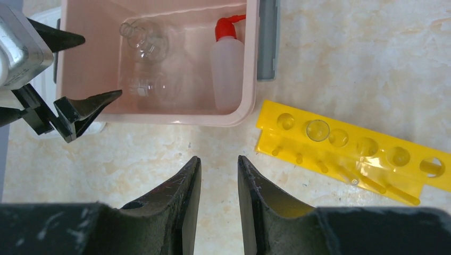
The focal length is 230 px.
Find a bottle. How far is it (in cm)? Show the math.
Position in the image: (227, 49)
Edges: (224, 110), (228, 17)
Span in the image = sqrt((228 - 224)^2 + (110 - 17)^2) = 93 px
Real span ≈ 15.4 cm
Depth = focal length * real span / span in the image = 230 * 15.4 / 93 = 38.1 cm
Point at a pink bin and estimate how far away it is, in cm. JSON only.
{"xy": [94, 66], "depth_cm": 38.3}
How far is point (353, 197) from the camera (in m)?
0.34
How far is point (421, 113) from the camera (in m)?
0.32
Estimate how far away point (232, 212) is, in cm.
39.6
